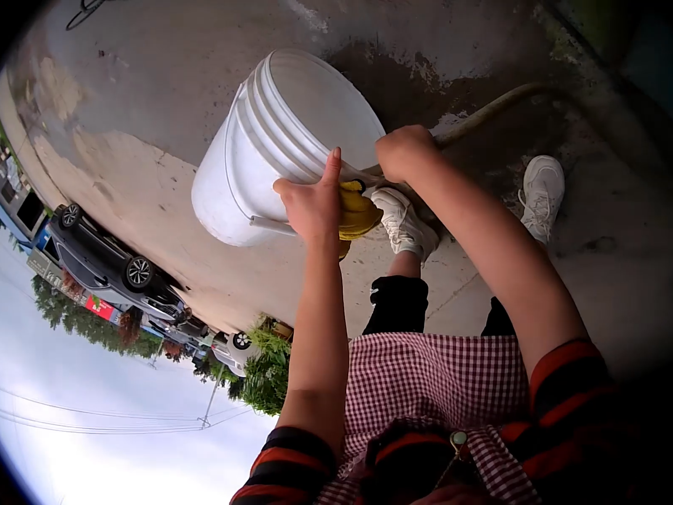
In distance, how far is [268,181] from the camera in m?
0.41

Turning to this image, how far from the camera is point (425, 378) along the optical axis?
1.190 feet

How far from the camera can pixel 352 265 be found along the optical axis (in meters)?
1.09

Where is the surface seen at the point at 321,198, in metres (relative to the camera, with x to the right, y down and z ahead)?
(-0.019, -0.066, 0.316)

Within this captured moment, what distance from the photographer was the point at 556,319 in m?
0.15

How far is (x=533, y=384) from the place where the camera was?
154 millimetres

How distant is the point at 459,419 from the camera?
286mm

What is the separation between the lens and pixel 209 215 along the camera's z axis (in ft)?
1.60

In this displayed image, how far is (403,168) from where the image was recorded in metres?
0.25

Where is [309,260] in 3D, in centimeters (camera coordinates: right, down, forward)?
(-3.3, 0.9, 31.0)

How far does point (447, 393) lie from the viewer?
1.039 feet

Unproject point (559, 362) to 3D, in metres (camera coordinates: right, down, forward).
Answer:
(0.181, 0.090, 0.137)
